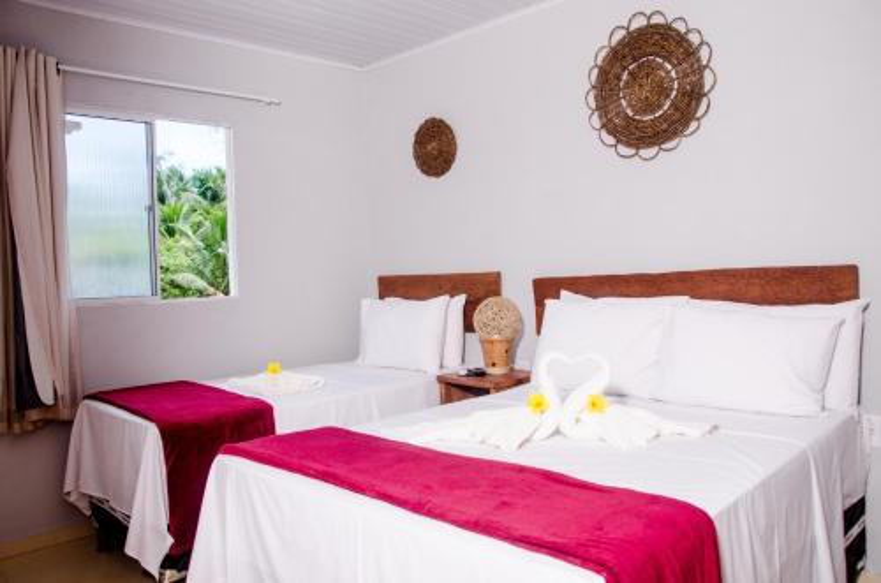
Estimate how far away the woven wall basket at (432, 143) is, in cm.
398.0
